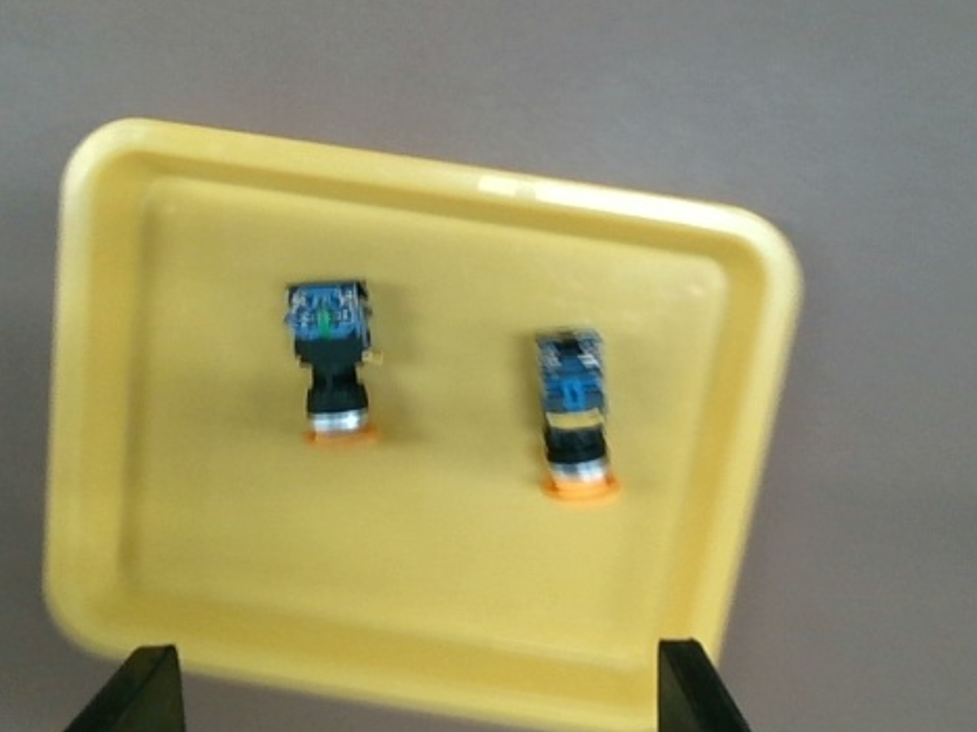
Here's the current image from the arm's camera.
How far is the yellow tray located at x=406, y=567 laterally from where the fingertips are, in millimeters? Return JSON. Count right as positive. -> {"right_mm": -21}
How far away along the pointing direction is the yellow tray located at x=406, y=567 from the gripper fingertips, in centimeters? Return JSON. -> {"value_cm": 24.9}
